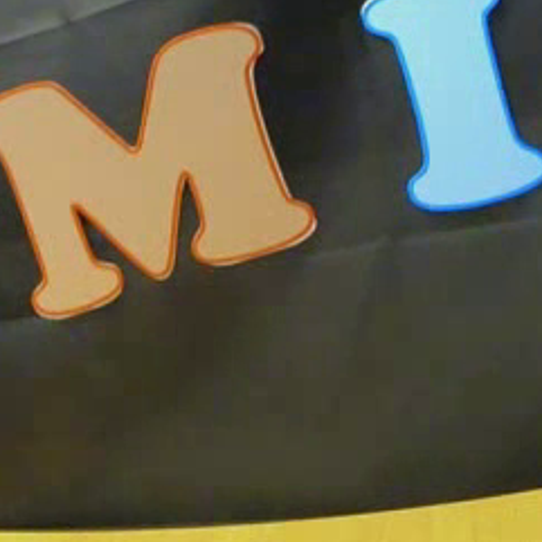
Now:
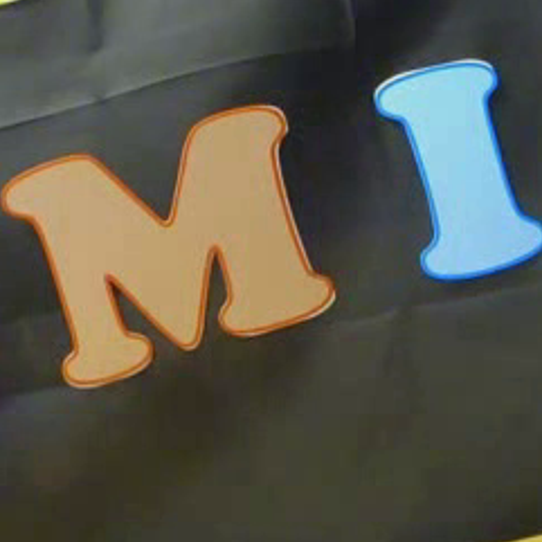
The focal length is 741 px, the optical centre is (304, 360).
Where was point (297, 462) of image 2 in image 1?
[271, 399]
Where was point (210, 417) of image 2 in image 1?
[186, 347]
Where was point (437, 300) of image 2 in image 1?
[425, 231]
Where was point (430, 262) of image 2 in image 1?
[419, 190]
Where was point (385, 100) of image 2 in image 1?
[373, 15]
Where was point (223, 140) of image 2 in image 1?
[194, 61]
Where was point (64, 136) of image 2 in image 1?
[31, 61]
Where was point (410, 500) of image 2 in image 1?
[387, 443]
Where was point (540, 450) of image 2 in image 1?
[528, 398]
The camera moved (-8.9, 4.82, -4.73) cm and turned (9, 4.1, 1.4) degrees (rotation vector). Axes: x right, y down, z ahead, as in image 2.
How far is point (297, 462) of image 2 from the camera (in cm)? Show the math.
Same point in image 1: (271, 399)
Lens distortion: too large to triangulate
Depth ≈ 89.6 cm
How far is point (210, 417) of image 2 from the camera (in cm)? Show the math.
Same point in image 1: (186, 347)
Lens distortion: too large to triangulate
Depth ≈ 89.4 cm
